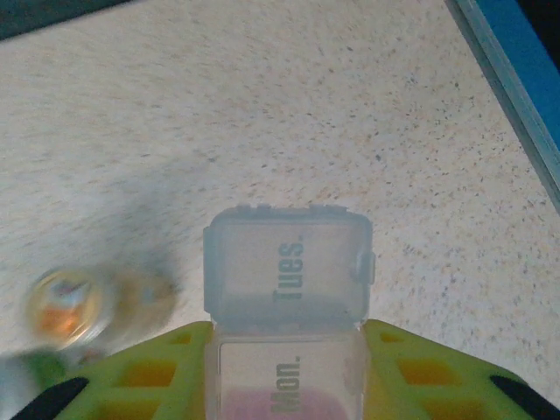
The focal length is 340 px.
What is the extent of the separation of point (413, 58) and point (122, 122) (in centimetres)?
26.1

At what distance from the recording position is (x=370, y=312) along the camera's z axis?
0.819 ft

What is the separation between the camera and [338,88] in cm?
29.4

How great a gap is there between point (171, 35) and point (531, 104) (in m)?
0.326

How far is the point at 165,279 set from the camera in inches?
10.37

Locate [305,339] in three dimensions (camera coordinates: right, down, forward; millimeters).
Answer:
(7, 35, 94)

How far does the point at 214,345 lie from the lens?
0.081m

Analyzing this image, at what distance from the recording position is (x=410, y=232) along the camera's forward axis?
0.859 feet

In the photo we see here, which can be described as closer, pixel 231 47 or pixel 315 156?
pixel 315 156

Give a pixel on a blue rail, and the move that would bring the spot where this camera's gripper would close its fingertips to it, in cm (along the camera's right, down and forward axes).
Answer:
(513, 83), offset (20.2, -14.8, 20.4)

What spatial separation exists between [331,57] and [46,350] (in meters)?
0.297

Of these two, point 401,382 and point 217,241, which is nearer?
point 401,382

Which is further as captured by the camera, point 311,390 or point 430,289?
point 430,289

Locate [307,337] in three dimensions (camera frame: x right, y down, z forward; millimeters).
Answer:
(7, 34, 94)

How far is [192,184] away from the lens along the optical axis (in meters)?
0.281

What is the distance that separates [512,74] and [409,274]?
0.203 meters

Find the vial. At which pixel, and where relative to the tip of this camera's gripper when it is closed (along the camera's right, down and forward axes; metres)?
(63, 306), offset (-0.109, 0.012, 0.075)

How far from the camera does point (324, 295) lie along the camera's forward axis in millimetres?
99

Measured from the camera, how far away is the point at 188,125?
0.294 metres
